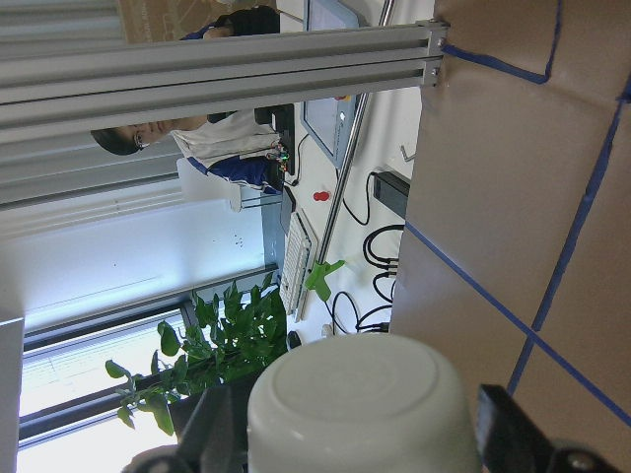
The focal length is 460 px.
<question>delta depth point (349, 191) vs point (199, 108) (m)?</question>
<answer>Around 0.54 meters.</answer>
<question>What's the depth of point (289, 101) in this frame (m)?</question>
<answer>Around 0.45 meters.</answer>
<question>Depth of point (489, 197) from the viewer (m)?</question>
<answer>Around 0.50 meters.</answer>
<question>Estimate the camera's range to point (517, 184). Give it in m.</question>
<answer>Around 0.46 meters.</answer>
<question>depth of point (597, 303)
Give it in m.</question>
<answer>Around 0.41 meters.</answer>
